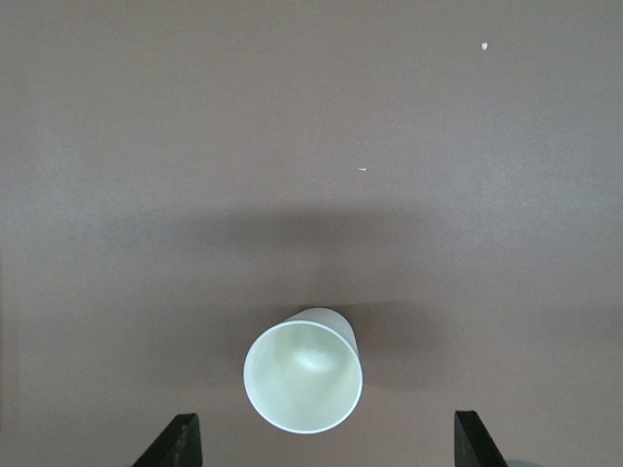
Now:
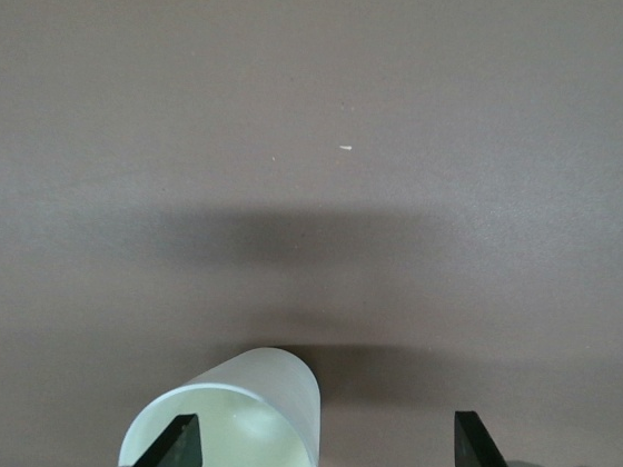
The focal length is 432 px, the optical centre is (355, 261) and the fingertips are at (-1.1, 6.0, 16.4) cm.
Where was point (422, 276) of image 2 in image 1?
[419, 253]
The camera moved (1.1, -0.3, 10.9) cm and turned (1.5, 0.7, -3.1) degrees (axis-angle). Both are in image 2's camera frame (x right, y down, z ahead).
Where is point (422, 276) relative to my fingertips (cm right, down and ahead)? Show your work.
Same point in image 1: (419, 253)
Lens distortion: small
With the camera's turn undone = (419, 253) rotated by (-1.5, -0.7, 3.1) degrees = (414, 268)
Parallax in x = 414 - 422 = -8 px, too small to triangulate
Depth by eye: about 22.9 cm
Right of the camera = (x - centre x) * depth / focal length = (422 - 355) * 22.9 / 432 = 3.6 cm
Down from the camera = (y - centre y) * depth / focal length = (276 - 261) * 22.9 / 432 = 0.8 cm
Offset = (right, down, depth) - fingertips = (3.6, 0.8, 22.9) - (-1.1, 6.0, 16.4) = (4.7, -5.2, 6.5) cm
Between the fingers? no
